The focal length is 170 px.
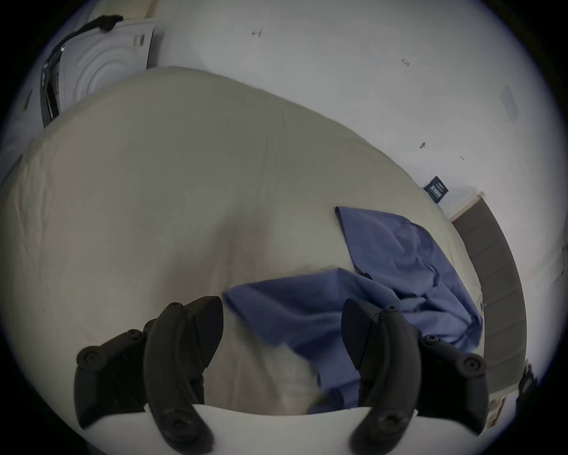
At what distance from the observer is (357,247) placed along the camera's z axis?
0.223 metres

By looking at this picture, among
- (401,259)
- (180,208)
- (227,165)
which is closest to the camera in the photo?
(180,208)

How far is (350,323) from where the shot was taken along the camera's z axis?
9.1cm

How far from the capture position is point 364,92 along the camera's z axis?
53.5cm

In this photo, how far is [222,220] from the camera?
0.166 m

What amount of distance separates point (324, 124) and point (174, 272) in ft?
2.010

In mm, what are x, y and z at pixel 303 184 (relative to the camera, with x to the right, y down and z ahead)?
(28, -67, 251)

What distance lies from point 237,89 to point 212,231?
0.599 metres

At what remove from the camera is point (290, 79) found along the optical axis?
567 mm

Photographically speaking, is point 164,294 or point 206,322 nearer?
point 206,322

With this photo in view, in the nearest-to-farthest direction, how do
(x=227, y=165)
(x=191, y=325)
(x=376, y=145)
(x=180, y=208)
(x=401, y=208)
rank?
1. (x=191, y=325)
2. (x=180, y=208)
3. (x=227, y=165)
4. (x=401, y=208)
5. (x=376, y=145)

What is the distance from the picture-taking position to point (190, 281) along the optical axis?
0.403ft

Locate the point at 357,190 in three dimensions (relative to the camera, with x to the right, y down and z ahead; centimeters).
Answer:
(15.0, -7.8, 31.8)

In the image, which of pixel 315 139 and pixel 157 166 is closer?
pixel 157 166

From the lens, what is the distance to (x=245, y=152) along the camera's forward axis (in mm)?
241

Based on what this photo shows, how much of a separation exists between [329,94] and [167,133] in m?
0.709

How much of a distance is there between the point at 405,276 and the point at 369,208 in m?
0.143

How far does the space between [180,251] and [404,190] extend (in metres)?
0.649

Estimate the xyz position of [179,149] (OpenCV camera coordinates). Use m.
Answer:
(-0.152, -0.113, 0.195)

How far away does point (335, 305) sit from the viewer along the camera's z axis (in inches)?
6.52

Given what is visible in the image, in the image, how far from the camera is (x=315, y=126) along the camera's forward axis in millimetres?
451

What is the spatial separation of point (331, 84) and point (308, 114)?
0.825ft

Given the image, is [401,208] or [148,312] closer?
[148,312]
